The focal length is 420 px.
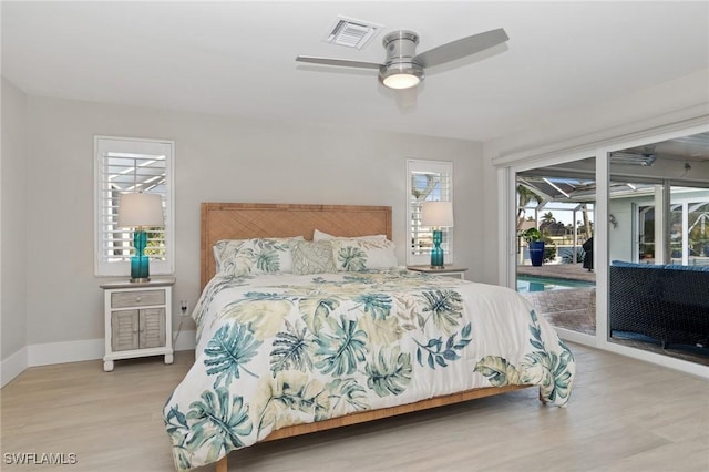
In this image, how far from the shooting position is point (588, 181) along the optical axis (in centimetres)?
441

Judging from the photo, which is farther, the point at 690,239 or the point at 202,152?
the point at 202,152

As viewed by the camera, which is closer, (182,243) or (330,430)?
(330,430)

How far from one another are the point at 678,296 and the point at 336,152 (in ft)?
11.8

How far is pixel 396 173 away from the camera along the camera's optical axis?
5.19 metres

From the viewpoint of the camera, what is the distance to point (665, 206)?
12.2 feet

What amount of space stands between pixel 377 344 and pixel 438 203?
2867 mm

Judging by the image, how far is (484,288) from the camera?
9.16ft

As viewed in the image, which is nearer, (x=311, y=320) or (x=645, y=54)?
(x=311, y=320)

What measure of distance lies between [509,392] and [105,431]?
2640 mm

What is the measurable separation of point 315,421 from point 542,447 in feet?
4.01

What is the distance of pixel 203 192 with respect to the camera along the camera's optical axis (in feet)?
14.2

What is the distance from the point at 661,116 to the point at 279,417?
3.76m

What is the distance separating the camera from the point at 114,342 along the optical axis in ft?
12.0

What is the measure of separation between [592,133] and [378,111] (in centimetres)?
210

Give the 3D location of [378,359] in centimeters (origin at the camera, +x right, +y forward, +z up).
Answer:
(13, 233, -69)

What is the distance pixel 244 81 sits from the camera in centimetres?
346

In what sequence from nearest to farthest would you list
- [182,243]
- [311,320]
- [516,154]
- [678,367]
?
1. [311,320]
2. [678,367]
3. [182,243]
4. [516,154]

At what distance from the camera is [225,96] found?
12.6 ft

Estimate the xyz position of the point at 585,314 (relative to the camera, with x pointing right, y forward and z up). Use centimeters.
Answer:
(280, 507, -95)

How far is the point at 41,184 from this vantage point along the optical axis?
3814 mm

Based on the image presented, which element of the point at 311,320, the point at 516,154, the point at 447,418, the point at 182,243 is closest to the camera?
the point at 311,320

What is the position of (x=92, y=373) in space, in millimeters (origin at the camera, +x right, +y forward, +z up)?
(-2211, 3535, -1164)
